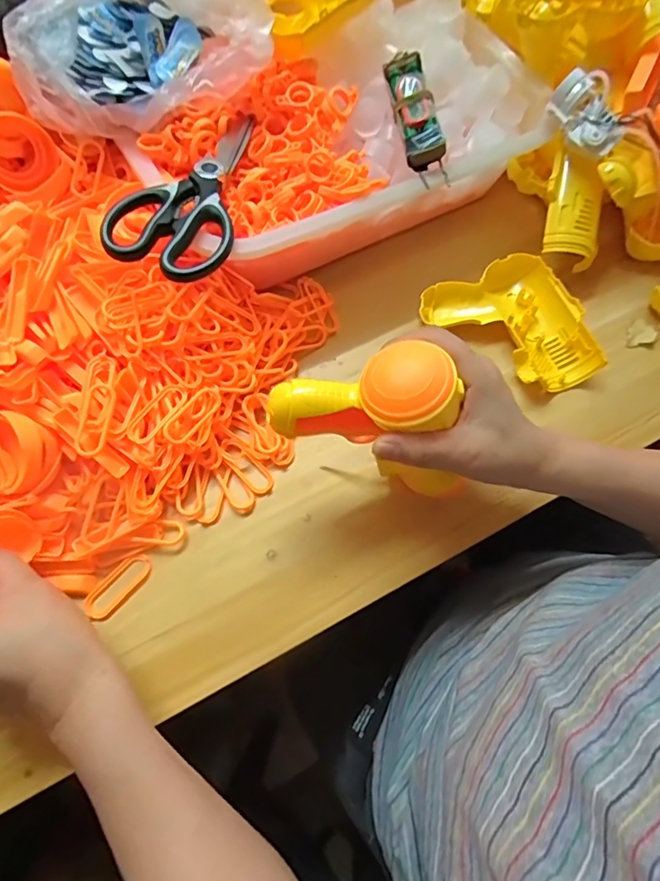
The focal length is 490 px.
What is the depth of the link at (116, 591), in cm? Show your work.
Endpoints: (148, 556), (87, 617)
True size ≈ 6.3 cm
Size in pixels = sqrt((148 - 87)^2 + (617 - 556)^2) = 86 px
Depth = focal length * true size / size in pixels = 490 * 6.3 / 86 = 35.9 cm
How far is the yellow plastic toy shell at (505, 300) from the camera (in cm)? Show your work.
Endpoints: (439, 282), (595, 374)
True size ≈ 16.1 cm
Size in pixels = sqrt((595 - 439)^2 + (374 - 282)^2) = 181 px
Depth = focal length * true size / size in pixels = 490 * 16.1 / 181 = 43.6 cm
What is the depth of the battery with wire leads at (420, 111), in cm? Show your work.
Endpoints: (392, 58), (429, 188)
True size ≈ 11.3 cm
Size in pixels = sqrt((429 - 392)^2 + (188 - 58)^2) = 135 px
Depth = focal length * true size / size in pixels = 490 * 11.3 / 135 = 41.0 cm
